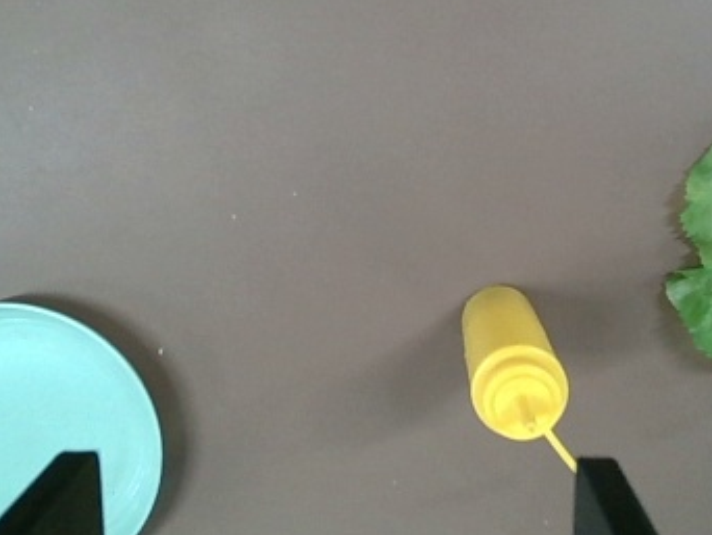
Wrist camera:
Quick one: depth of the yellow squeeze bottle at pixel <515, 363>? Round it. Answer: 40 cm or so.
Report the depth value at the mint-green plate at pixel <11, 427>. Round it. Answer: 57 cm.
Depth of point <402, 300> from the viewer? Round it. Answer: It's about 54 cm away.
How far would I have to move to get from the mint-green plate at pixel <11, 427> to point <336, 73> in a straight line? Round it. Answer: approx 33 cm
Checking: how far is point <534, 302> from my camera right now? Round it. Answer: Around 53 cm.
What's the depth to point <292, 459>? Round it. Answer: Estimated at 57 cm.
